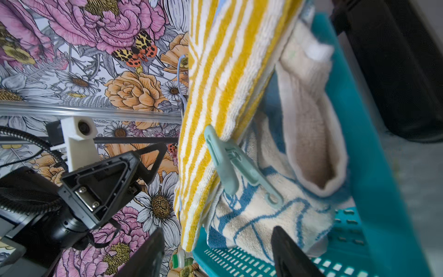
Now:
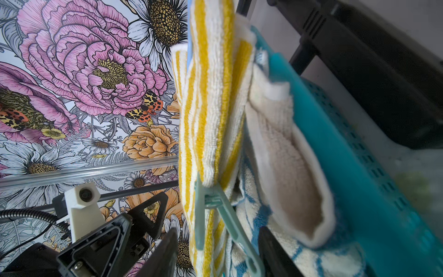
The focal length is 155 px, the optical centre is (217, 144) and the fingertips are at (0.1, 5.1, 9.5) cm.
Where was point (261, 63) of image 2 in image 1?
[307, 19]
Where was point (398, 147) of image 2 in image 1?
[389, 136]
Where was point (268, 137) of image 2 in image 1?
[299, 98]
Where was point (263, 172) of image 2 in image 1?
[286, 130]
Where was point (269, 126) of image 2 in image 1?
[302, 88]
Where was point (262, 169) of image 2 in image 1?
[286, 127]
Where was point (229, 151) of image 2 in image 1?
[248, 109]
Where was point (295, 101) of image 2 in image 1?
[333, 67]
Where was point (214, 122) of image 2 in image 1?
[251, 74]
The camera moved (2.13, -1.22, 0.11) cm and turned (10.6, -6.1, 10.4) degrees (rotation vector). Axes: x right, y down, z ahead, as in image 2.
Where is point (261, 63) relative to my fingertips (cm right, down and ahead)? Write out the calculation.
In image 1: (307, 19)
Lens distortion: small
Corrected for the turn = (307, 19) rotated by (-10.6, 6.1, -10.4) degrees = (296, 41)
Parallax in x = 296 - 261 = 35 px
Pixels from centre = 296 - 217 = 79 px
Depth = (focal length * move right - pixels from centre * move ahead) / parallax = (155 * 2.13 - 79 * 0.11) / 35 = (330.15 - 8.69) / 35 = 321.46 / 35 = 9.2 cm
Right of the camera: about 2.6 cm
Down from the camera: about -4.5 cm
From the fingertips = (right, down, depth) - fingertips = (2.6, -4.5, 9.2) - (0.1, 5.1, 9.5) = (2.5, -9.6, -0.3) cm
Between the fingers? no
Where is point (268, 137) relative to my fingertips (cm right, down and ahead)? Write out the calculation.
In image 1: (299, 98)
Lens distortion: small
Corrected for the turn = (299, 98) rotated by (-10.6, 6.1, -10.4) degrees = (309, 110)
Parallax in x = 309 - 268 = 41 px
Pixels from centre = 309 - 217 = 92 px
Depth = (focal length * move right - pixels from centre * move ahead) / parallax = (155 * 2.13 - 92 * 0.11) / 41 = (330.15 - 10.12) / 41 = 320.03 / 41 = 7.8 cm
Right of the camera = (x - centre x) * depth / focal length = (268 - 217) * 7.8 / 155 = 2.6 cm
Down from the camera = (y - centre y) * depth / focal length = (137 - 144) * 7.8 / 155 = -0.4 cm
From the fingertips = (right, down, depth) - fingertips = (2.6, -0.4, 7.8) - (0.1, 5.1, 9.5) = (2.5, -5.5, -1.7) cm
Between the fingers? no
